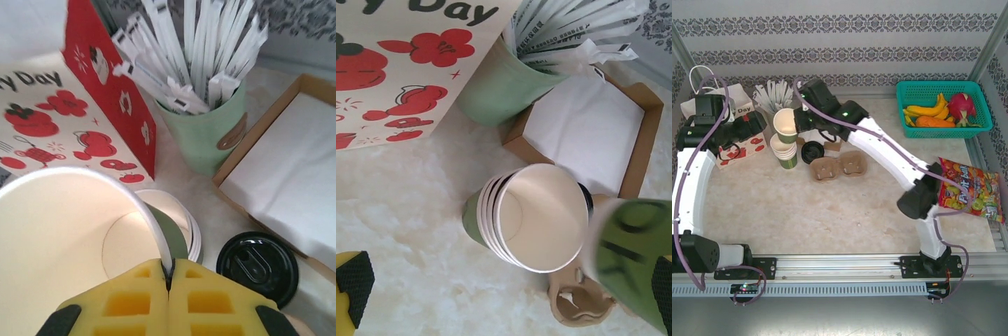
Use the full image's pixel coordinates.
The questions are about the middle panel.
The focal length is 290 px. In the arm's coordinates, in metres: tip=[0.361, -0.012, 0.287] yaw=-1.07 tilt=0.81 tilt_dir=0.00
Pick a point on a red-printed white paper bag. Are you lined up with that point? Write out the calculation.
Red-printed white paper bag: pixel (369, 59)
Going straight down, the gripper lands at: (406, 241)
Gap right in the image ≈ -0.053 m
Gap up in the image ≈ 0.107 m
Image right, in the arm's axes = (cos(yaw), sin(yaw)) = (cos(-1.07), sin(-1.07)) = (0.480, -0.877)
Image up, in the arm's axes = (-sin(yaw), cos(yaw)) = (0.877, 0.480)
Move = gap right × image right + gap up × image up = -0.053 × (0.480, -0.877) + 0.107 × (0.877, 0.480) = (0.068, 0.098) m
New position = tip + move = (0.361, -0.012) + (0.068, 0.098) = (0.429, 0.086) m
Distance to move = √(0.068² + 0.098²) = 0.119 m
Lined up (within 0.02 m)? 0.119 ≥ 0.02, so no
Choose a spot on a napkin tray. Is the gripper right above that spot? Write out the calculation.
Napkin tray: pixel (649, 136)
Going straight down, the gripper lands at: (406, 241)
Gap right in the image ≈ 0.360 m
Gap up in the image ≈ 0.168 m
Image right, in the arm's axes = (cos(yaw), sin(yaw)) = (cos(-1.07), sin(-1.07)) = (0.480, -0.877)
Image up, in the arm's axes = (-sin(yaw), cos(yaw)) = (0.877, 0.480)
Move = gap right × image right + gap up × image up = 0.360 × (0.480, -0.877) + 0.168 × (0.877, 0.480) = (0.320, -0.235) m
New position = tip + move = (0.361, -0.012) + (0.320, -0.235) = (0.681, -0.247) m
Distance to move = √(0.320² + (-0.235)²) = 0.397 m
Lined up (within 0.02 m)? 0.397 ≥ 0.02, so no
